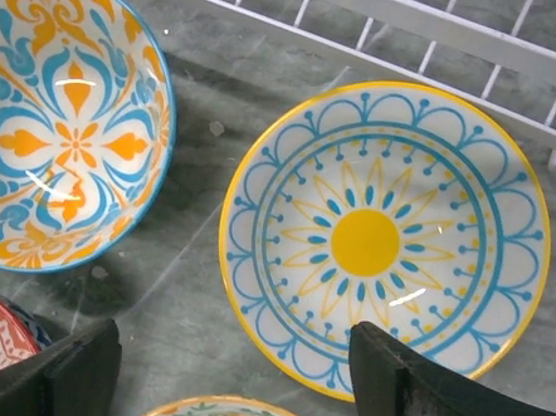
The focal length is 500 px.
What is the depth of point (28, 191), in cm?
24.4
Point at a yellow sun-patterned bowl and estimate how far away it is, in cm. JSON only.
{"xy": [386, 208], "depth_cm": 22.7}
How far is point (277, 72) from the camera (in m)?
0.241
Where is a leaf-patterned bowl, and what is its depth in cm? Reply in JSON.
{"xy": [34, 116], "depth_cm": 24.3}
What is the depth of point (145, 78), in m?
0.212
